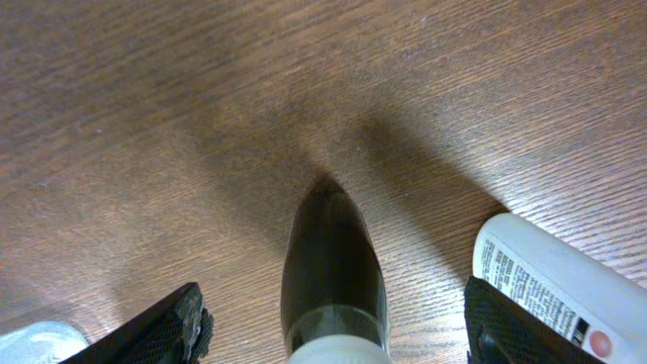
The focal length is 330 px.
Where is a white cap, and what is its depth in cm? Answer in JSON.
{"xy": [336, 349], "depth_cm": 7.1}
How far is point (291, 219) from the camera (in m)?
0.165
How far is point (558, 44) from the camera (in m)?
0.146
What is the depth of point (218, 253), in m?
0.169
